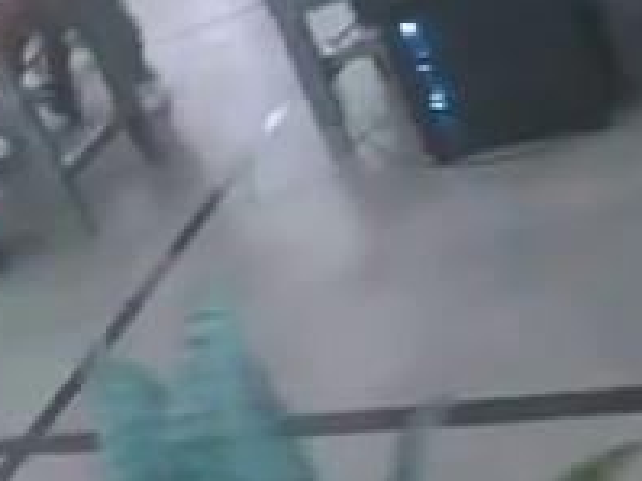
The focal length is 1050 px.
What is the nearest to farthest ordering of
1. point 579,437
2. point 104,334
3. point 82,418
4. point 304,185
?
point 579,437 < point 82,418 < point 104,334 < point 304,185

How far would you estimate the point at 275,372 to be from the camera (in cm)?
245.1

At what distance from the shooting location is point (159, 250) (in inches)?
132.29

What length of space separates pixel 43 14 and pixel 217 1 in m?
1.75

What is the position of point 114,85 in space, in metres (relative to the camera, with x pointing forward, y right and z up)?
(4.041, -0.794, 0.600)

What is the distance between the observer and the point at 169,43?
513.5 centimetres

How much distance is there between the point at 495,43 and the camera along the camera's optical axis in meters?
2.91

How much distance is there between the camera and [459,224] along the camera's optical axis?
2.80 metres

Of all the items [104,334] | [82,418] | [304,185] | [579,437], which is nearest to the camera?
[579,437]

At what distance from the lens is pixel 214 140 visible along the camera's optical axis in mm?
4130

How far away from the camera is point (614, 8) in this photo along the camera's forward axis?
2.99m

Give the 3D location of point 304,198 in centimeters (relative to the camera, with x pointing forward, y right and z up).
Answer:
(330.9, -6.3, 12.5)

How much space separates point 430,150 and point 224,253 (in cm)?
64.2

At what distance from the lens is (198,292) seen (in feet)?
9.82

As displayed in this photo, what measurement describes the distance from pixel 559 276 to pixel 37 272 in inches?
74.19

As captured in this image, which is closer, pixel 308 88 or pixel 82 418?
pixel 82 418

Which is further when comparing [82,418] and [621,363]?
[82,418]

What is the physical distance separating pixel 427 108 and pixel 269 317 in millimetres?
768

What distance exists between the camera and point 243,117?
4247mm

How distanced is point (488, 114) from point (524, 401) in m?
1.14

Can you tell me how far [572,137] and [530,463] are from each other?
1.29m

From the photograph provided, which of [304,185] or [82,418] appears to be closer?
[82,418]

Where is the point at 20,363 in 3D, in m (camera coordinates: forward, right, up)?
(2.996, -0.882, -0.356)
